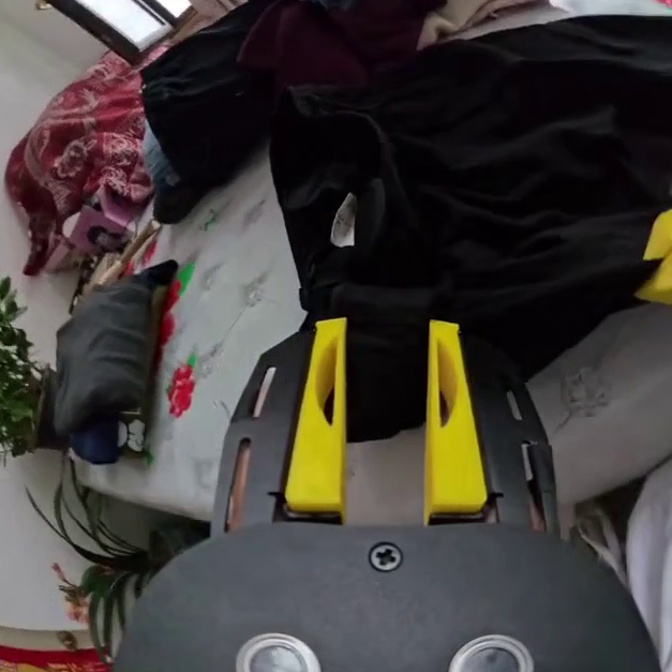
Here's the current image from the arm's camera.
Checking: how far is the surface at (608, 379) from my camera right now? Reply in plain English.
About 139 millimetres.
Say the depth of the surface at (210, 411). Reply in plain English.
Roughly 356 millimetres from the viewpoint.
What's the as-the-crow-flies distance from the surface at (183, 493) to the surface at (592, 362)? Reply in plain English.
It's about 468 millimetres.
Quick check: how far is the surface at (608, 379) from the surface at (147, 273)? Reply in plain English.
My estimate is 633 millimetres.
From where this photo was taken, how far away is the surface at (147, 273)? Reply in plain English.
About 483 millimetres from the camera.
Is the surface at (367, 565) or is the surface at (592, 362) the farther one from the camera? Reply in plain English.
That would be the surface at (592, 362).
